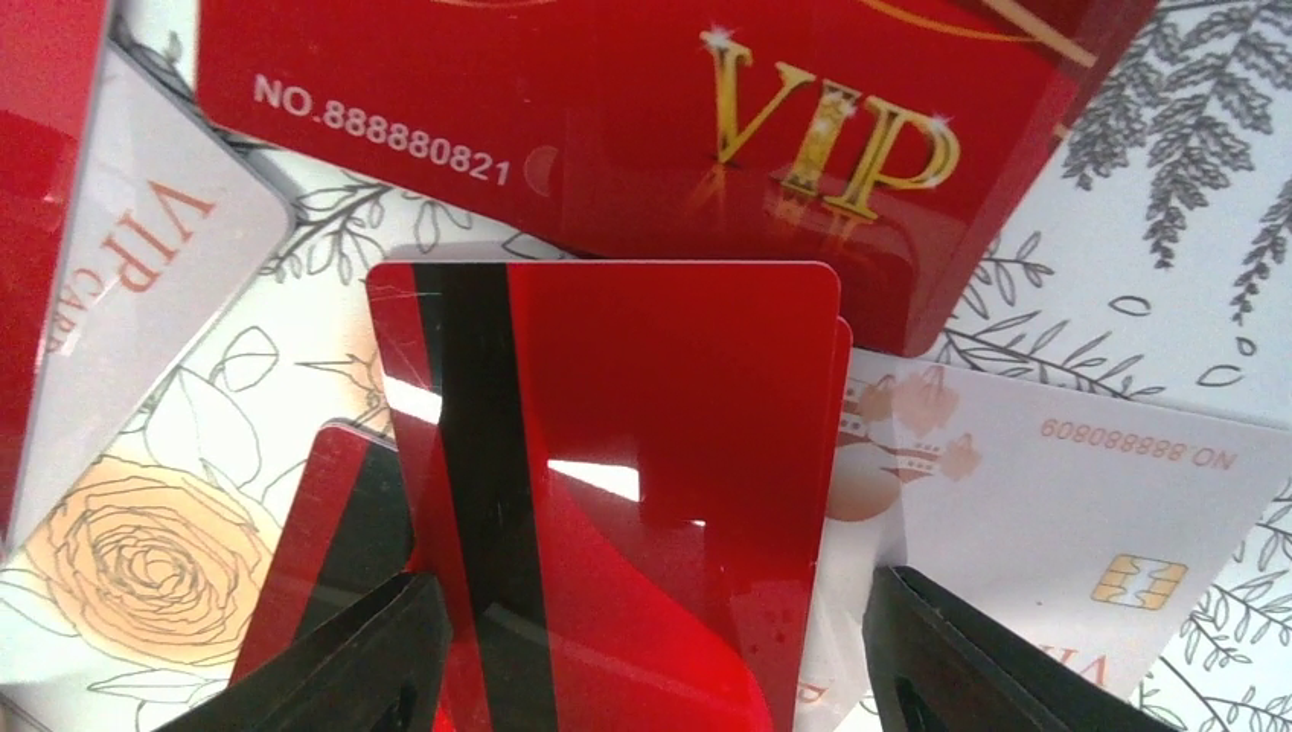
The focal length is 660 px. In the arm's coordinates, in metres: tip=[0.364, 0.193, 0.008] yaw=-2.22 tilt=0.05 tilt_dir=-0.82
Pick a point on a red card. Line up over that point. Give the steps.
Red card: pixel (611, 392)
Going straight down, the gripper lands at: (662, 604)
Error right in the image ≈ -0.005 m
Error up in the image ≈ 0.036 m
Image right, in the arm's axes = (cos(yaw), sin(yaw)) = (cos(-2.22), sin(-2.22)) = (-0.605, -0.797)
Image up, in the arm's axes = (-sin(yaw), cos(yaw)) = (0.797, -0.605)
Move = error right × image right + error up × image up = -0.005 × (-0.605, -0.797) + 0.036 × (0.797, -0.605) = (0.032, -0.018) m
Target = tip + move = (0.364, 0.193) + (0.032, -0.018) = (0.396, 0.175) m
Length of the move = √(0.032² + (-0.018)²) = 0.037 m
Already lined up (within 0.02 m)? 0.037 ≥ 0.02, so no
